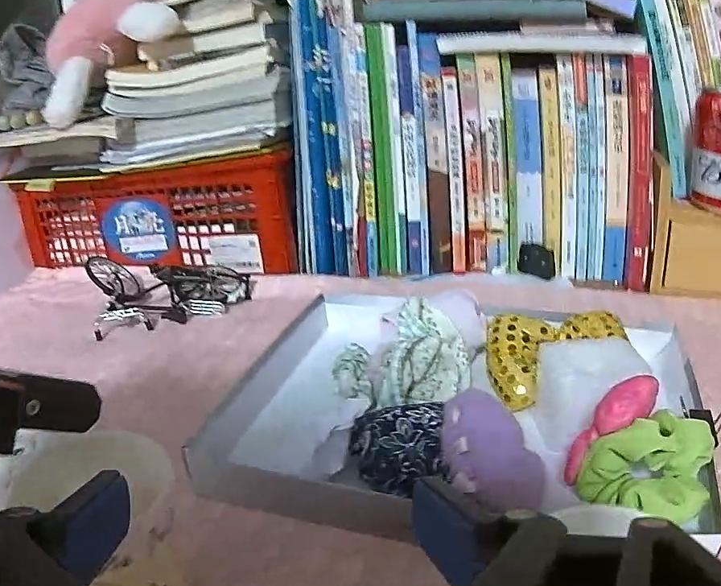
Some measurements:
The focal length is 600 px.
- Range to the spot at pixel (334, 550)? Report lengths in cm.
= 29.4
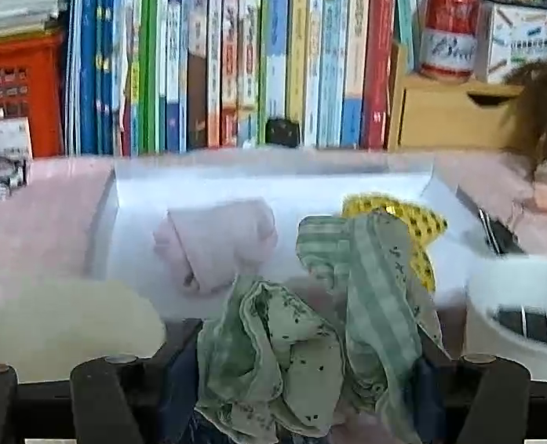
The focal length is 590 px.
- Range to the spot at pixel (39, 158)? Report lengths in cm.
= 58.4
